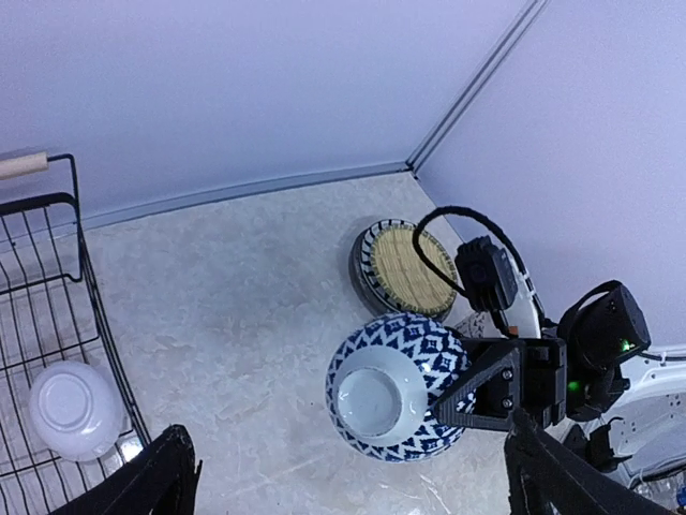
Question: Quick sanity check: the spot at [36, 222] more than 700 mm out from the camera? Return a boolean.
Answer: false

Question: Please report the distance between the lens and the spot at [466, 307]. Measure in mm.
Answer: 724

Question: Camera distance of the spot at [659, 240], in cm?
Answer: 55.9

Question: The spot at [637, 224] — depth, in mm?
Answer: 591

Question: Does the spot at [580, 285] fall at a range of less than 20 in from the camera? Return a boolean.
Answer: false

